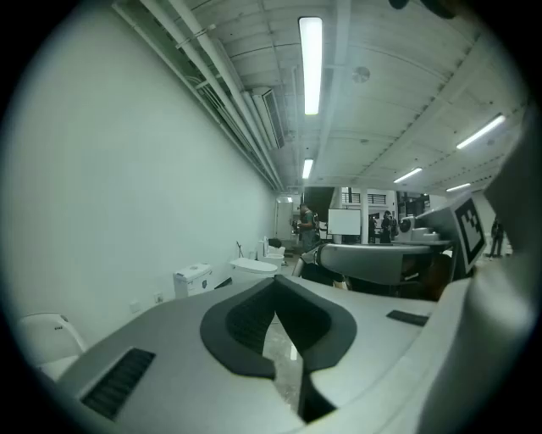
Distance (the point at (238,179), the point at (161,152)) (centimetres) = 129
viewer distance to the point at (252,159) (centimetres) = 235
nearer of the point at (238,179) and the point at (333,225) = point at (238,179)
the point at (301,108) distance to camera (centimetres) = 135
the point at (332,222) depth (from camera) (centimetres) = 321
